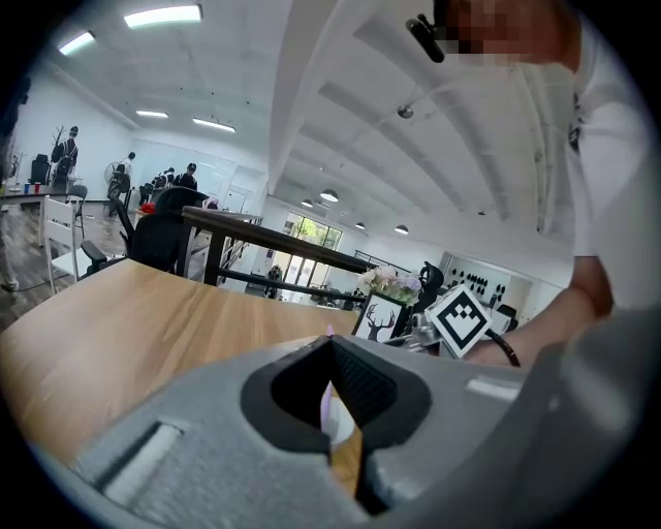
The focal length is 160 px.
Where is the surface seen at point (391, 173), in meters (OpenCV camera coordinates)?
(1.953, -2.857, 4.398)

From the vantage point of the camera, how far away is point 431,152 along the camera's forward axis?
113.17 inches

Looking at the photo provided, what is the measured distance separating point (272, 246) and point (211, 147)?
5496 mm

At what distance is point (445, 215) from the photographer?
5315 millimetres

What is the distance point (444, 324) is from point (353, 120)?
413.6 centimetres

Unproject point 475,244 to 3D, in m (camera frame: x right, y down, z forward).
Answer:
(5.309, -0.662, 4.488)

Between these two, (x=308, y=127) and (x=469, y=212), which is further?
(x=469, y=212)

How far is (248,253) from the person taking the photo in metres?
3.516

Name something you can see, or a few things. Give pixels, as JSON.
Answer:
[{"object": "cup", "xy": [339, 422]}]

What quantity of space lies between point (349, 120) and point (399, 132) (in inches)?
44.81

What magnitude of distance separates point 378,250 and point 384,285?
7027mm

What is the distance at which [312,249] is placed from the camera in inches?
30.04

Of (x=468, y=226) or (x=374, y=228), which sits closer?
(x=468, y=226)

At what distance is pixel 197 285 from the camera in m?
0.473

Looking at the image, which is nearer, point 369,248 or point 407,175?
point 407,175

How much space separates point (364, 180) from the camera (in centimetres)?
517.9

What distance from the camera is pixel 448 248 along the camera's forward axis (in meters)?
5.214

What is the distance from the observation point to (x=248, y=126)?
333.1 cm
